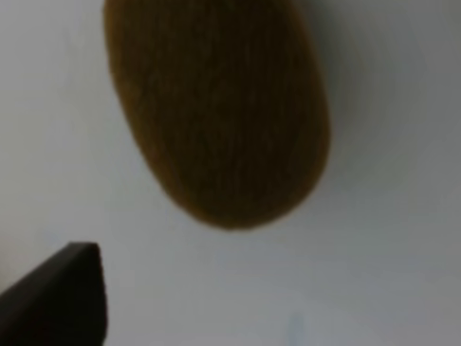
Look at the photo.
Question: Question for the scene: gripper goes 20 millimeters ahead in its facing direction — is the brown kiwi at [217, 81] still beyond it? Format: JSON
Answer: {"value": true}

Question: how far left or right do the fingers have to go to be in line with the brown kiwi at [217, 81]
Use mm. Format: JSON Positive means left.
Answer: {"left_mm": 21}

